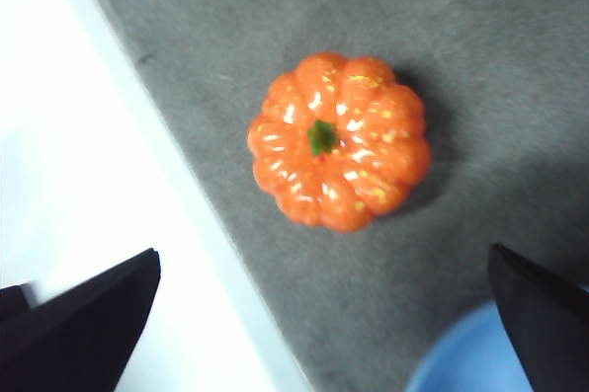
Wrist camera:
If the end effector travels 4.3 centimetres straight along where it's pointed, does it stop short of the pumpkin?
Yes

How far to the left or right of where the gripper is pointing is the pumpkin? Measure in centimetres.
Measured left/right from the fingertips, the pumpkin sits 0.5 centimetres to the right.

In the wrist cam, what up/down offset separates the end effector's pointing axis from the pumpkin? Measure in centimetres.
Seen from the wrist camera, the pumpkin sits off the gripper axis vertically, at 0.9 centimetres up.

